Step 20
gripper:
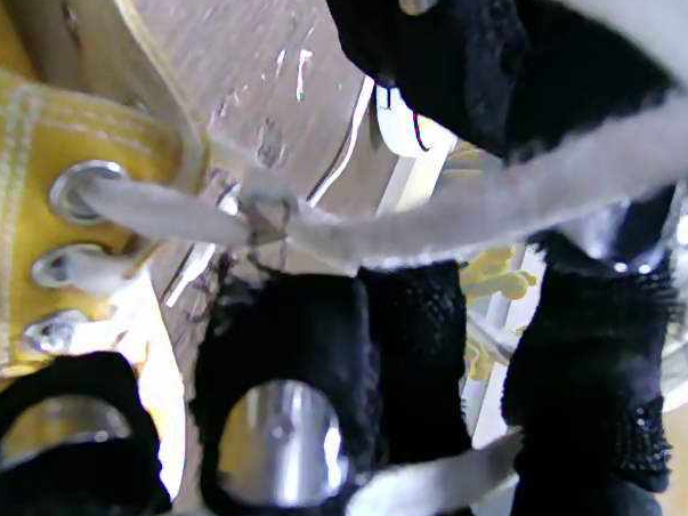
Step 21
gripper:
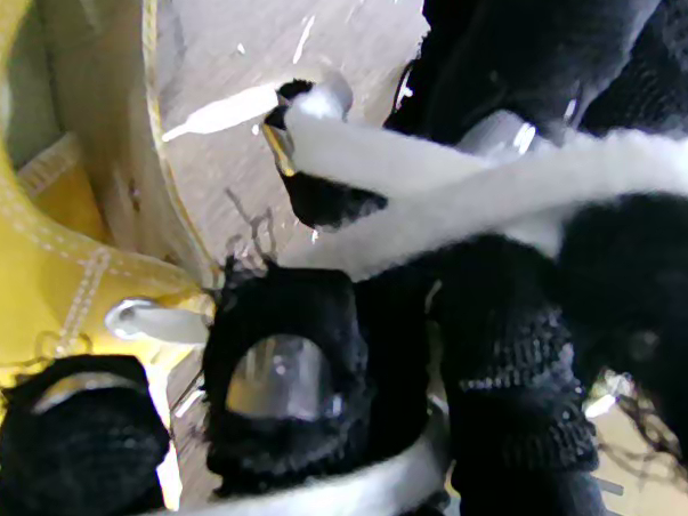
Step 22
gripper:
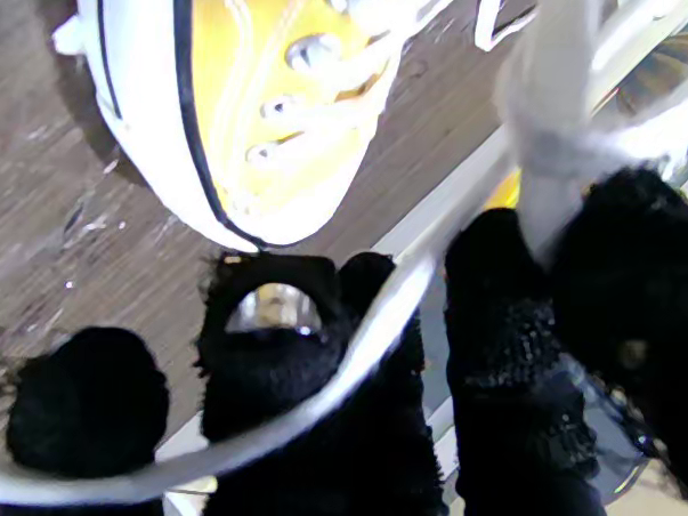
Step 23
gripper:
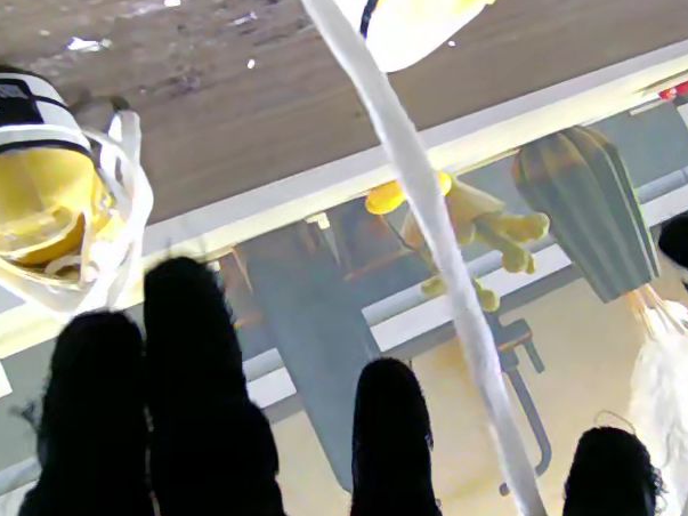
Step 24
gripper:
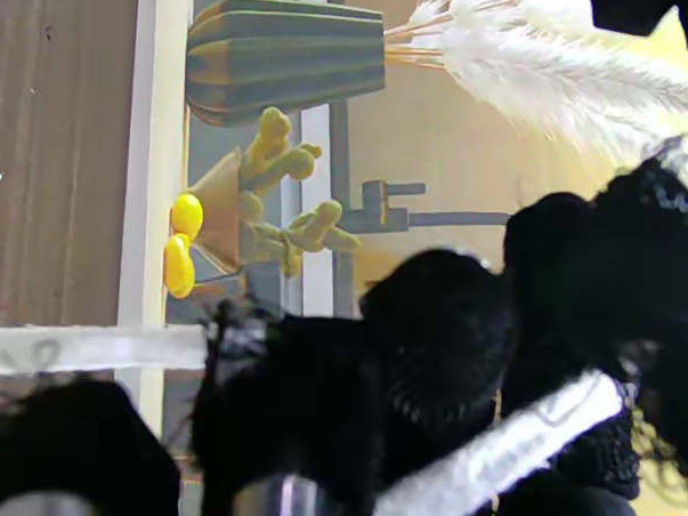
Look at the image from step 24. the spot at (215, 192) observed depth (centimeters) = 53.9
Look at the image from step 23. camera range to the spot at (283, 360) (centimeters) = 55.4
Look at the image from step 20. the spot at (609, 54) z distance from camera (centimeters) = 8.8
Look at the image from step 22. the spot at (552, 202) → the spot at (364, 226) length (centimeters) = 36.7
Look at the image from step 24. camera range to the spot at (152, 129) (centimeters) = 54.6
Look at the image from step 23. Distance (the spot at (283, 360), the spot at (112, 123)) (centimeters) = 29.9
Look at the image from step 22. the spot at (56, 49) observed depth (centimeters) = 15.1
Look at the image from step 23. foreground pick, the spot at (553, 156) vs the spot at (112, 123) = spot at (112, 123)
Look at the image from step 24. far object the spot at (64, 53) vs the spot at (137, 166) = spot at (137, 166)
